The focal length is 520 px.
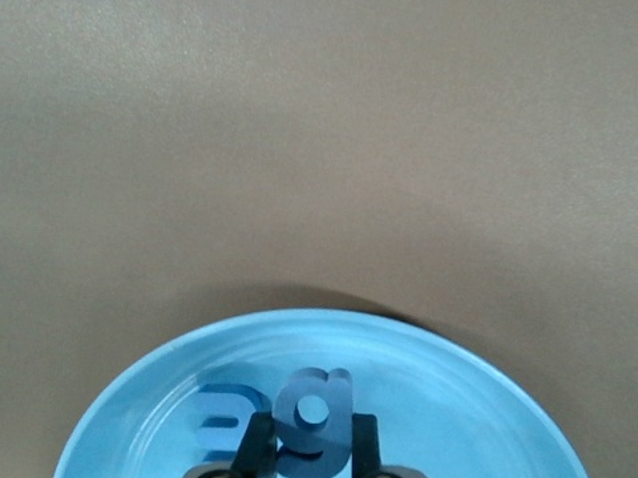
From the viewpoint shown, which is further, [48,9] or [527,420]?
[48,9]

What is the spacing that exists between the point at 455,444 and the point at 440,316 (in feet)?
0.154

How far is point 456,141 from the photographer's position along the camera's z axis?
0.564 ft

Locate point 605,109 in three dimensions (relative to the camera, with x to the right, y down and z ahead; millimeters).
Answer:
(93, -42, 164)

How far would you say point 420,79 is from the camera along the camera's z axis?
0.560 ft

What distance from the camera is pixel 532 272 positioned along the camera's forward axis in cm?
17.5

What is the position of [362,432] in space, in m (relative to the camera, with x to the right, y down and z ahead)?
(0.012, 0.055, 0.144)

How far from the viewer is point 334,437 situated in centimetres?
14.9

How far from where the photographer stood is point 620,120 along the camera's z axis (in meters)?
0.164

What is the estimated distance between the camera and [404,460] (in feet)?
0.599

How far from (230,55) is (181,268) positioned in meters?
0.077

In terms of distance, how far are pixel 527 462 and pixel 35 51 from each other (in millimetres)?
223

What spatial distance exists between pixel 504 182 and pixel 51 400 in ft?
0.628

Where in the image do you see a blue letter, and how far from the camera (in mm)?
(314,426), 152 mm

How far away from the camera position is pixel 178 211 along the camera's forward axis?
7.39 inches

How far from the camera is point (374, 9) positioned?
0.556ft

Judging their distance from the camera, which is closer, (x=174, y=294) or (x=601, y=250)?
(x=601, y=250)
